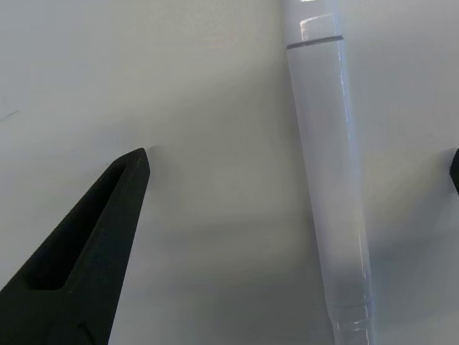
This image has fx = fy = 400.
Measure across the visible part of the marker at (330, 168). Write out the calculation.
True size: about 1.7 cm
Opposite edges: (306, 172), (359, 165)
Apparent size = sqrt((359 - 306)^2 + (172 - 165)^2) = 53 px
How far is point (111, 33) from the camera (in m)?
0.124
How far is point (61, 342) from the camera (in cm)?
6.7
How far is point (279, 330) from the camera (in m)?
0.148
